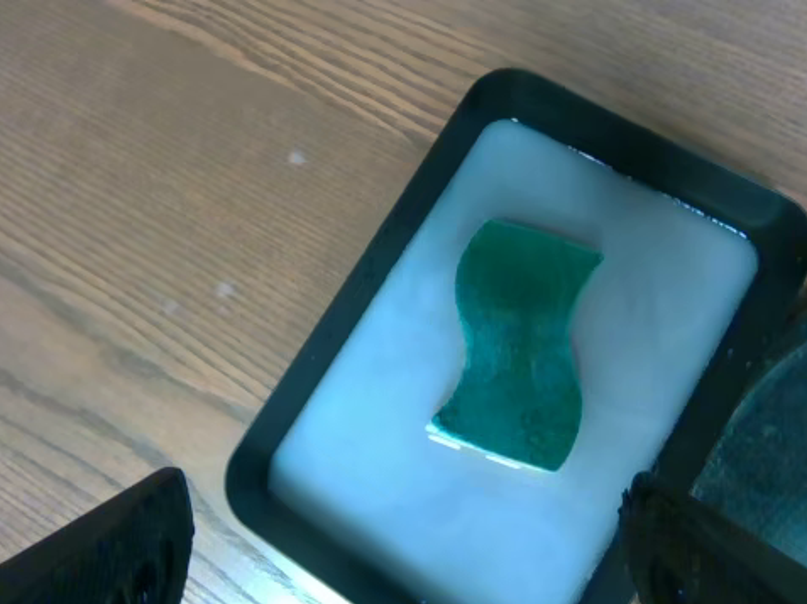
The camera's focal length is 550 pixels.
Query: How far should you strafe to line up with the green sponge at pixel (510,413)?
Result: right 4.9 centimeters
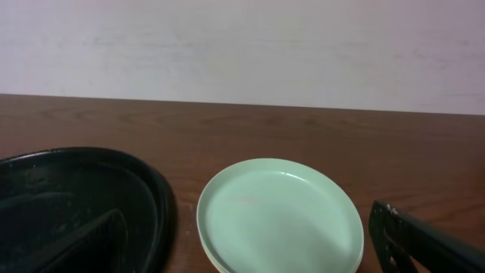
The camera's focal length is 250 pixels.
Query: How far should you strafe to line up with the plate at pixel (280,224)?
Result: right 4.8 centimeters
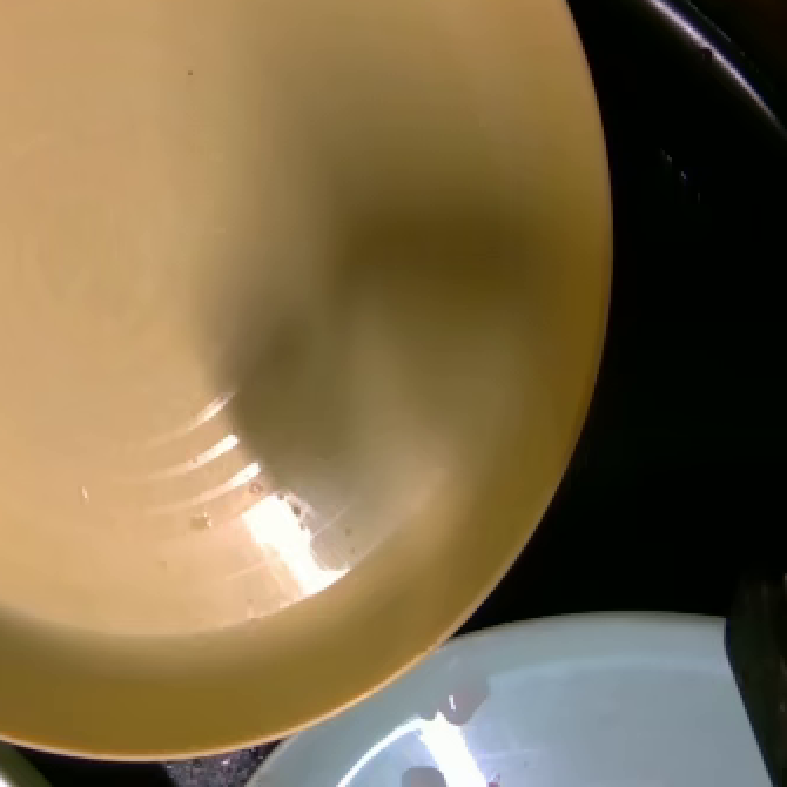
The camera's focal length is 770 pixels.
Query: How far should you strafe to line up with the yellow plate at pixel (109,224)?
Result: left 4.3 centimeters
